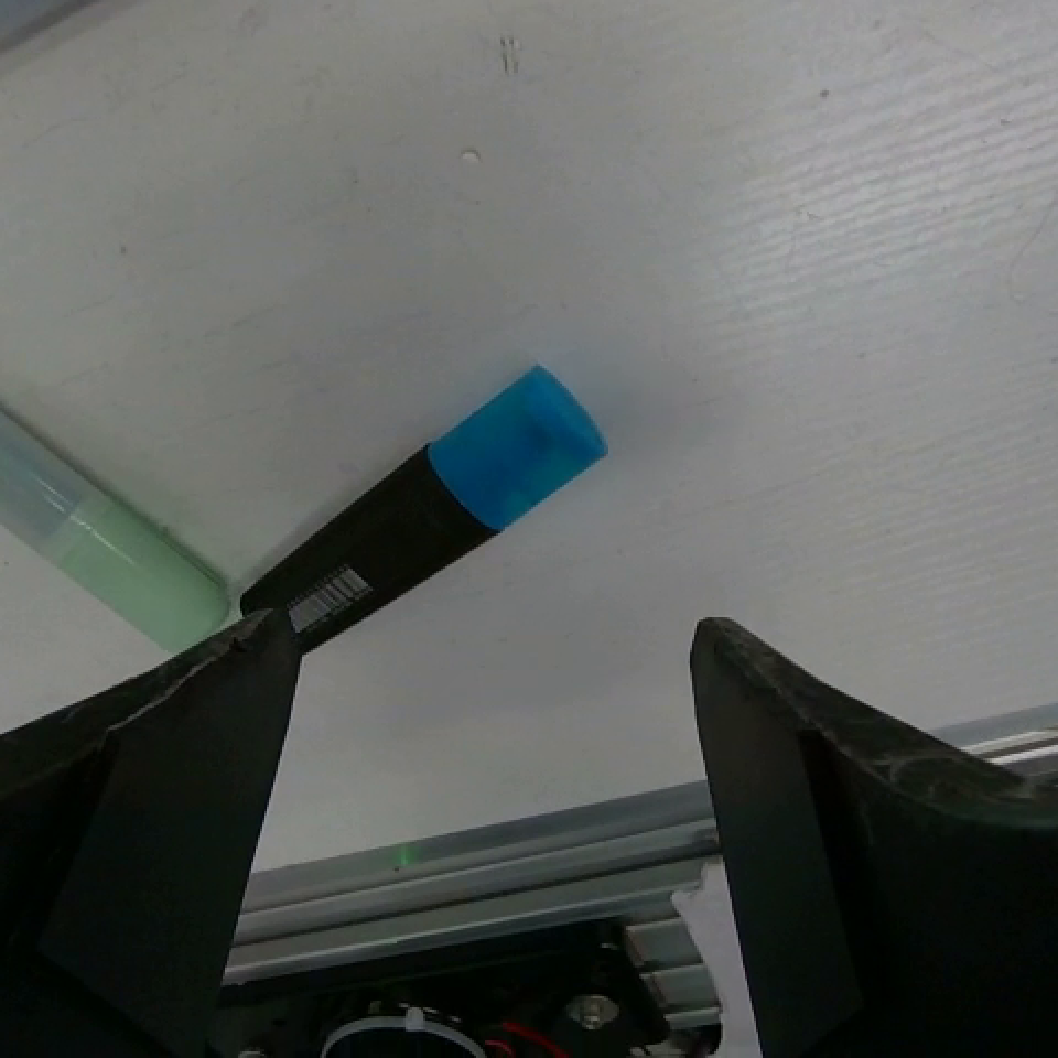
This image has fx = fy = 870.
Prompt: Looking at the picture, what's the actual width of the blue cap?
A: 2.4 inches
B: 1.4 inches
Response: B

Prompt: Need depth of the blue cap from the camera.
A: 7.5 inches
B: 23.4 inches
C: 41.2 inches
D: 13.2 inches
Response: A

